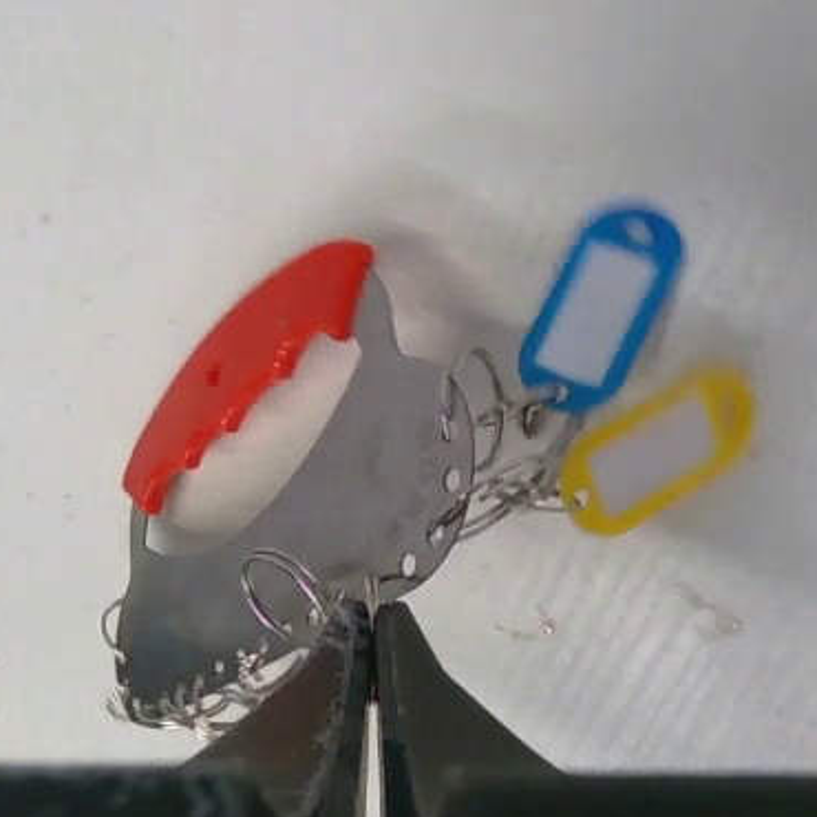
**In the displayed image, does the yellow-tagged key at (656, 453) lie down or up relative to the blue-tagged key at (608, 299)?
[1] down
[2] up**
[1] down

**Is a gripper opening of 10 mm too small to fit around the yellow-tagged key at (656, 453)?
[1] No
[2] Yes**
[2] Yes

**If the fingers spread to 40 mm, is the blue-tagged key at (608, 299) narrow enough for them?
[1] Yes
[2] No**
[1] Yes

